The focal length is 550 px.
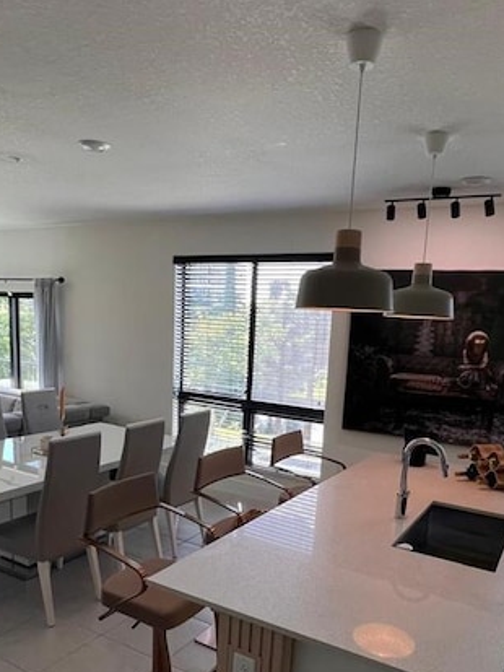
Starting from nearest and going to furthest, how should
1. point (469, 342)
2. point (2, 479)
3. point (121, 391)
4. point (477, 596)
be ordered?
point (477, 596)
point (2, 479)
point (469, 342)
point (121, 391)

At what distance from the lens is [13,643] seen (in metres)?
2.64

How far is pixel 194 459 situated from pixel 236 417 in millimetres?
1281

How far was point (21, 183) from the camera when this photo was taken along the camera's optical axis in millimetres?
4289

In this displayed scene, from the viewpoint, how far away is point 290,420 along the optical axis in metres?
4.91

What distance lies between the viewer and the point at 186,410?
548 centimetres

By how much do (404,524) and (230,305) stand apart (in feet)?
10.5

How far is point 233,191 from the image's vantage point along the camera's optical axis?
4229mm

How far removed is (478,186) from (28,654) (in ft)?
12.5

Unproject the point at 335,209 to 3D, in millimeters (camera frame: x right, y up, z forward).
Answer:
(694, 975, 4719)

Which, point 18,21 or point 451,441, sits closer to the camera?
point 18,21

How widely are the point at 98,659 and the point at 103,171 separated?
2.95 meters

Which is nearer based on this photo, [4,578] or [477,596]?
[477,596]

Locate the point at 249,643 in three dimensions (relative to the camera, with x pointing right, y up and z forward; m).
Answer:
(-0.01, -0.91, 1.49)

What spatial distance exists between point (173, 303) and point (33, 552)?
3046mm

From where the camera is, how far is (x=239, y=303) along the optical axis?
5160 mm

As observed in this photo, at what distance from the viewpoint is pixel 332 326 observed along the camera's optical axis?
15.3 feet

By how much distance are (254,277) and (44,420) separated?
226 cm

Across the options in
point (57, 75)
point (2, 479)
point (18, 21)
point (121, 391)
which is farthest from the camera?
point (121, 391)

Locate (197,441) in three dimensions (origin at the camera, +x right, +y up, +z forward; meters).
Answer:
(-0.40, -0.82, 4.00)

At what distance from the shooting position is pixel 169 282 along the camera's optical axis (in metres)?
5.53

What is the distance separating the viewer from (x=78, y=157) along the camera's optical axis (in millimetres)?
3514

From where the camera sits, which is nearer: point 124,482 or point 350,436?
point 124,482
